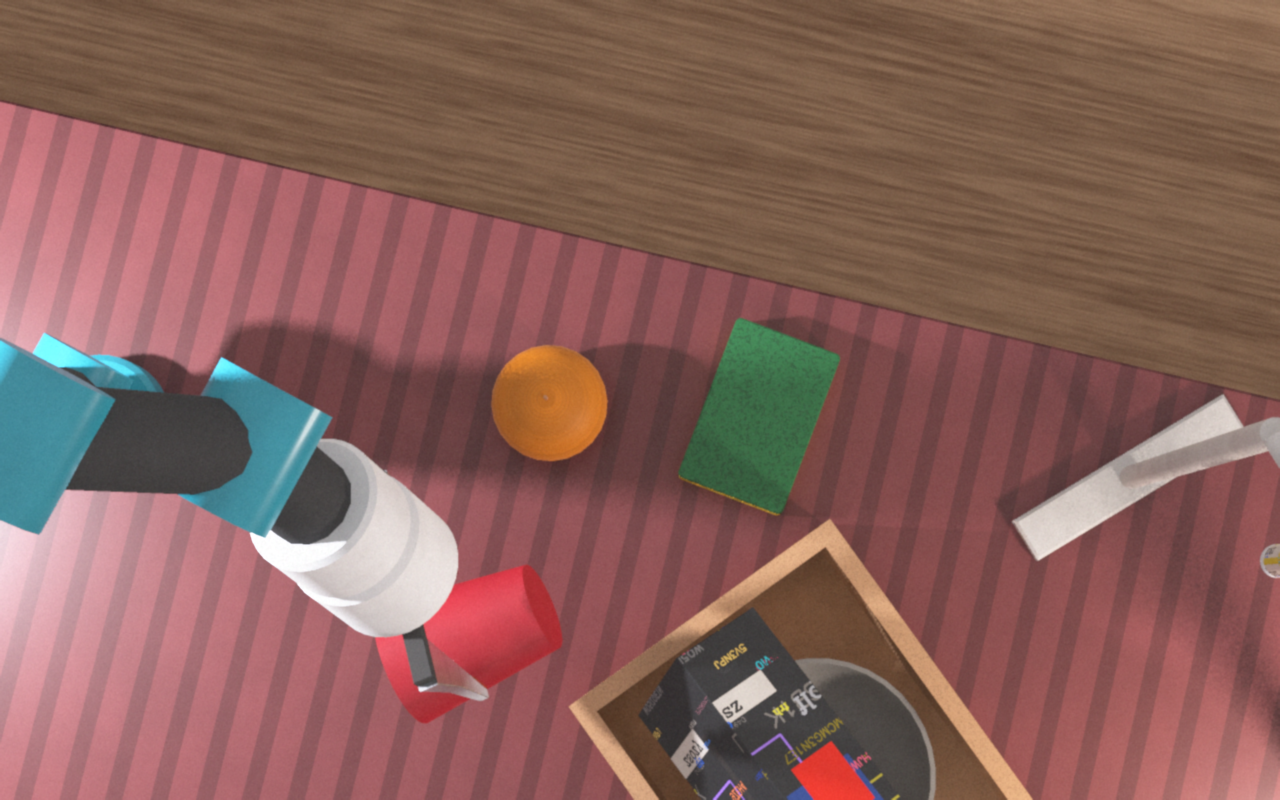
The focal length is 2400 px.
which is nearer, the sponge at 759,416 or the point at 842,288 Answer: sponge at 759,416
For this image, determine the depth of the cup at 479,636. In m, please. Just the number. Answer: 1.36
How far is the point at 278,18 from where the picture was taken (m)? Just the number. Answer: 2.35
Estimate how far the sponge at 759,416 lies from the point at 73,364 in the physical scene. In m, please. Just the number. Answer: 0.43
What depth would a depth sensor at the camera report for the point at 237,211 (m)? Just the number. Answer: 1.60
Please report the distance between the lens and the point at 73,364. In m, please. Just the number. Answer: 1.44
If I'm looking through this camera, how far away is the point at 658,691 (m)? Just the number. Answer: 1.45
